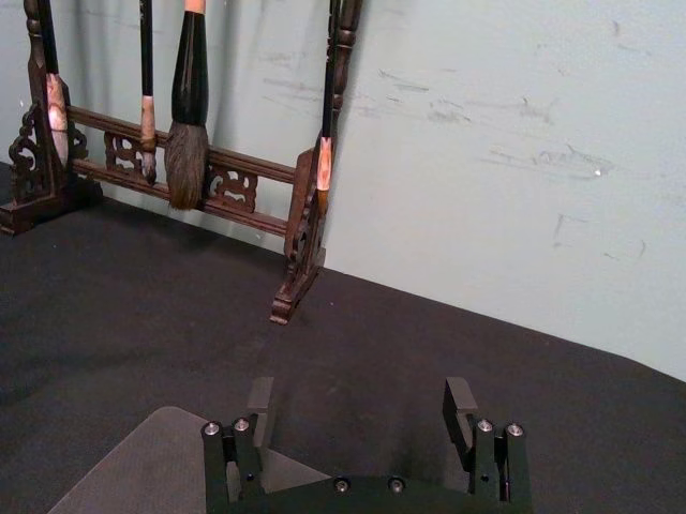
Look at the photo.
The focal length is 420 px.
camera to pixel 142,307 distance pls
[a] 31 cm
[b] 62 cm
[a]
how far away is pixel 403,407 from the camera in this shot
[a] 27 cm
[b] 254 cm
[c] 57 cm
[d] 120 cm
[a]
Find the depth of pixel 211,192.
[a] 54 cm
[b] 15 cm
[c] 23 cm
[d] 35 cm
[d]
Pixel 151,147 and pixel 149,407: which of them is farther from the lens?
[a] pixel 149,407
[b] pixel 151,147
[b]
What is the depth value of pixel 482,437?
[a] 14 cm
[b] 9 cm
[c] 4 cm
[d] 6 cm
[a]
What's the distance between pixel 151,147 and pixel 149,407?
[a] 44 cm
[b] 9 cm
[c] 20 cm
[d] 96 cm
[c]
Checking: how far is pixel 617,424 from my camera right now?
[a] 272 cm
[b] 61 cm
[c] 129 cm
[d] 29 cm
[d]
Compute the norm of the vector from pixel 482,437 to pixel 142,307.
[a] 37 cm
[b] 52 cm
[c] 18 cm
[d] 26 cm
[d]
